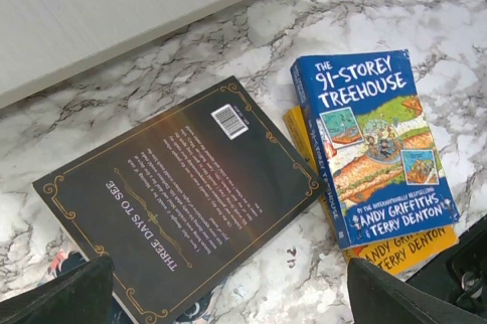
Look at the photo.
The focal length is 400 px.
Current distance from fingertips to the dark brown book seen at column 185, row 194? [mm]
My estimate: 191 mm.

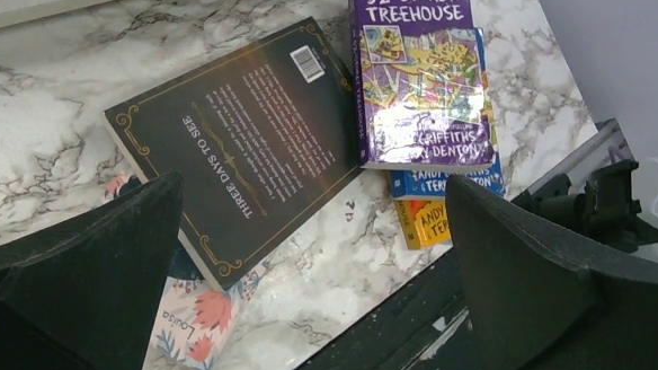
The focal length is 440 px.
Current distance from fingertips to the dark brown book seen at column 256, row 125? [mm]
My estimate: 210 mm.

